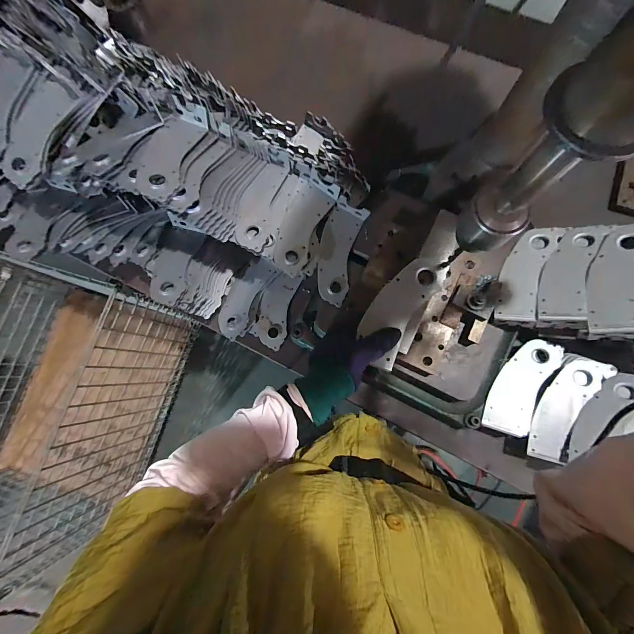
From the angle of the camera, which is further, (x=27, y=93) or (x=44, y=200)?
(x=44, y=200)

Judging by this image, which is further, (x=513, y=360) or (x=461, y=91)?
(x=461, y=91)

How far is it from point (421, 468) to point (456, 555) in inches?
7.59

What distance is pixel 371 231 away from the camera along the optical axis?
1.944ft

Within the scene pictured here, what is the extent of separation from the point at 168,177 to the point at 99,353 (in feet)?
1.93

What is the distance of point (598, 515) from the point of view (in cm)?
23.2

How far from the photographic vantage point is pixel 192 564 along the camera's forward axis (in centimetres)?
22.1

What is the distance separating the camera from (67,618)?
0.648ft

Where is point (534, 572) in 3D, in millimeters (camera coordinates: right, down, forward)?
(141, 165, 208)

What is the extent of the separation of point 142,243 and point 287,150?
12.59 inches

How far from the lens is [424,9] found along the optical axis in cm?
106.3

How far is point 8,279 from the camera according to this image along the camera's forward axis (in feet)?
3.52

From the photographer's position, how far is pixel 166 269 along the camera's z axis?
0.55 m

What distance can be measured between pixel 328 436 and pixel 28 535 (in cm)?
86.6

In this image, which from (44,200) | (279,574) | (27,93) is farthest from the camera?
(44,200)

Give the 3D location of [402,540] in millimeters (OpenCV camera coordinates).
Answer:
(58, 152, 219)

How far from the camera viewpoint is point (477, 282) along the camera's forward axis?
0.56 metres

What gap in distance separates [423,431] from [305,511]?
42.2 cm

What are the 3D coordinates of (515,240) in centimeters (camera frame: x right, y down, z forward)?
(35.3, -13.6, 57.0)

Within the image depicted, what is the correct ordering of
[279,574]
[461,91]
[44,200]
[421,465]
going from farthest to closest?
[461,91]
[44,200]
[421,465]
[279,574]

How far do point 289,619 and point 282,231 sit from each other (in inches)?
19.14

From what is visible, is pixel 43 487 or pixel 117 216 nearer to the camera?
pixel 117 216

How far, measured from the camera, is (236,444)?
1.165 ft
